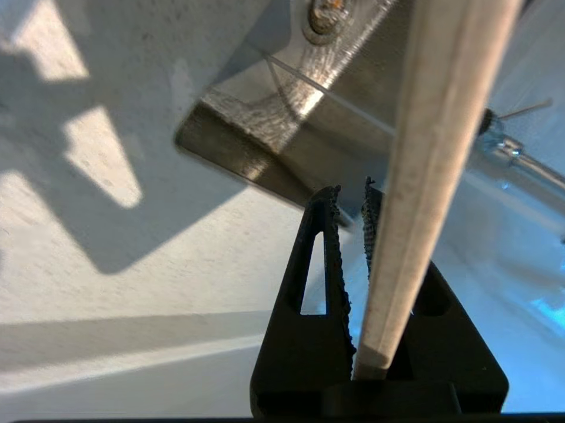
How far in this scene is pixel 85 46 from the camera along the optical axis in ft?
0.643

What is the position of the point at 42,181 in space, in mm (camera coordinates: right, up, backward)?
(-136, 17, -226)

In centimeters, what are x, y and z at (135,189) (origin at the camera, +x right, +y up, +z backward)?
(-10.0, 1.5, -26.9)

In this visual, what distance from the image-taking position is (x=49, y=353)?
297 millimetres

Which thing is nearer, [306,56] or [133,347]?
[133,347]

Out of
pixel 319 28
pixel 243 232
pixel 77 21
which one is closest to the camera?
pixel 77 21

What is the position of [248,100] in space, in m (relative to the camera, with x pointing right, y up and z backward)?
(-0.049, 0.165, -0.570)

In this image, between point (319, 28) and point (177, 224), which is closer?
point (177, 224)

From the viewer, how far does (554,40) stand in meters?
0.602

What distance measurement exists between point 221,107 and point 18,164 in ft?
1.176

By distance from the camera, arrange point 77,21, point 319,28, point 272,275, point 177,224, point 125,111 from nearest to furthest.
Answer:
point 77,21 < point 125,111 < point 177,224 < point 272,275 < point 319,28

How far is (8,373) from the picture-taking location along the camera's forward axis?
0.891ft

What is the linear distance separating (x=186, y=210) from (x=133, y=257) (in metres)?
0.055

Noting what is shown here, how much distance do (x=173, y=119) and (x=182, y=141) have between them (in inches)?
0.82

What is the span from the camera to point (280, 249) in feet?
1.502

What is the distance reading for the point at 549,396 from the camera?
0.524 metres

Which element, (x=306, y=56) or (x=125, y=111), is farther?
(x=306, y=56)

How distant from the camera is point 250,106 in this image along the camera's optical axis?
22.81 inches

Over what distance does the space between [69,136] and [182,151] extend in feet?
0.239

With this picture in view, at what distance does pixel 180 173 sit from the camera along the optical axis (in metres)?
0.285

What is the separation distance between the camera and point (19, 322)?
0.274 meters

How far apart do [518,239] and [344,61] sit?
1.371 feet

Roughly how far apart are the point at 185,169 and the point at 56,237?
93 millimetres
